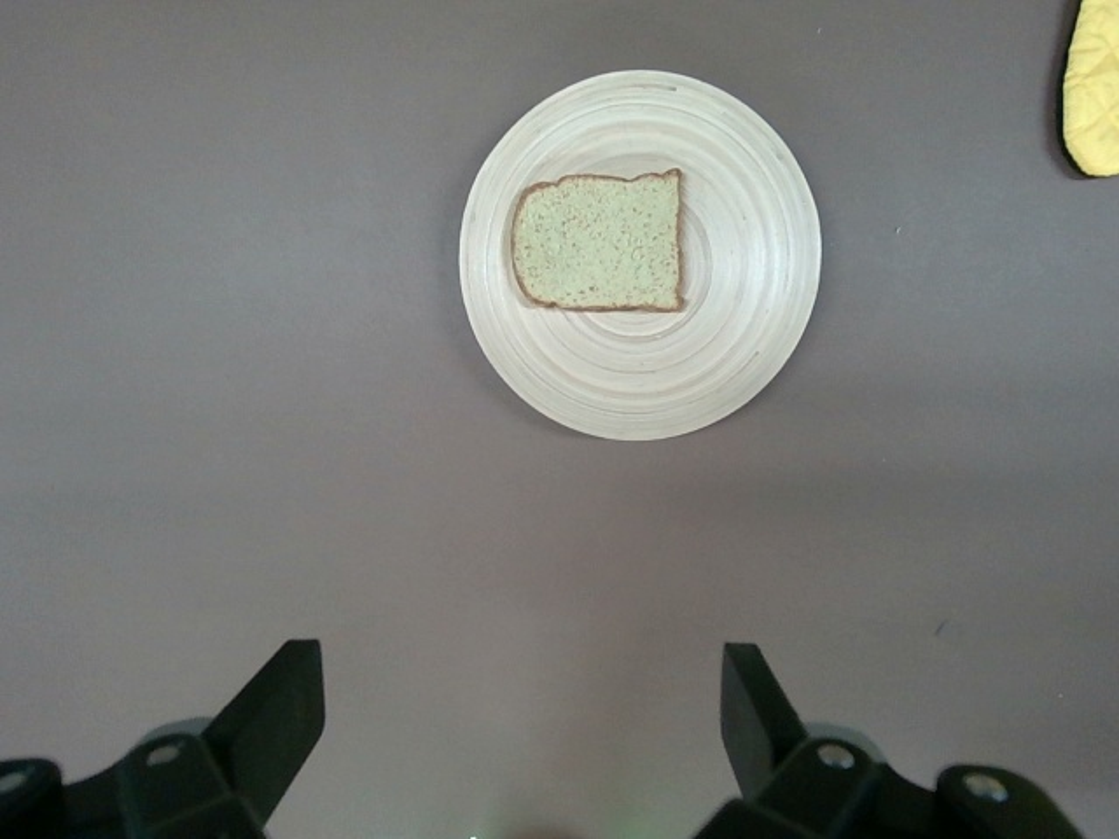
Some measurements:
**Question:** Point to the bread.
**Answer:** (600,240)

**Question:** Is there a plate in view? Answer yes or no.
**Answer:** yes

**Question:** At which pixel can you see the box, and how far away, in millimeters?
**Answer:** I can't tell, because I don't see any box.

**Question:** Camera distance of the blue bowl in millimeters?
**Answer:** The camera can't see the blue bowl from here.

